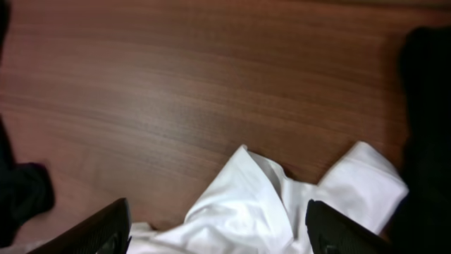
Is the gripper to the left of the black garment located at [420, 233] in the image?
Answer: yes
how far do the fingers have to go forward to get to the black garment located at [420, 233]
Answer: The black garment located at [420, 233] is 8.0 cm ahead.
